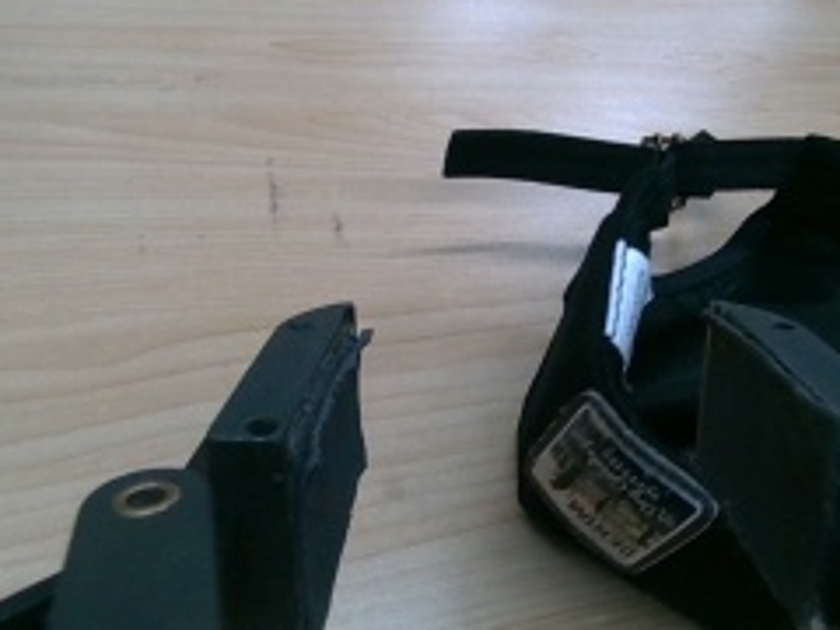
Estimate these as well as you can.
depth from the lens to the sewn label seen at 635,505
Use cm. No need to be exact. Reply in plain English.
The depth of the sewn label seen at 635,505 is 14 centimeters.
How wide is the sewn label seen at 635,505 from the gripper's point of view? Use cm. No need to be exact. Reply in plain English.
To fit around the sewn label seen at 635,505, the fingers should spread 3 centimeters.
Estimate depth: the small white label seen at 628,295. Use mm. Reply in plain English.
From the lens, the small white label seen at 628,295 is about 160 millimeters away.
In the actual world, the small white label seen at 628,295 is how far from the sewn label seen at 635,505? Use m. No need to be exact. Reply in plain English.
The small white label seen at 628,295 and the sewn label seen at 635,505 are 0.04 meters apart.
